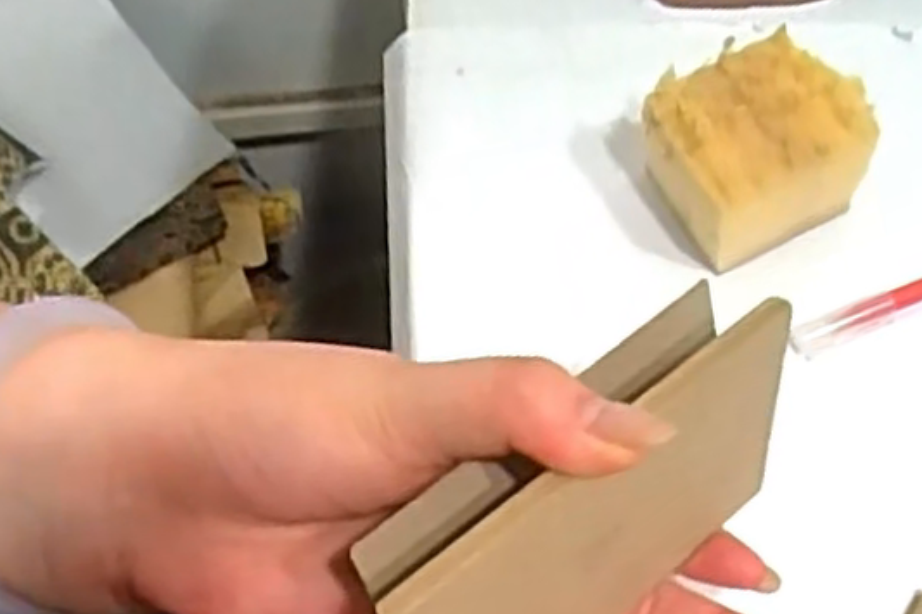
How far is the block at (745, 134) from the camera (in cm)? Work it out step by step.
Edges: (657, 189), (864, 86)
Physical size: about 8.2 cm
Size in the image = sqrt((864 - 657)^2 + (189 - 86)^2) = 231 px
Focal length: about 1160 px
Depth = focal length * physical size / size in the image = 1160 * 8.2 / 231 = 41.2 cm
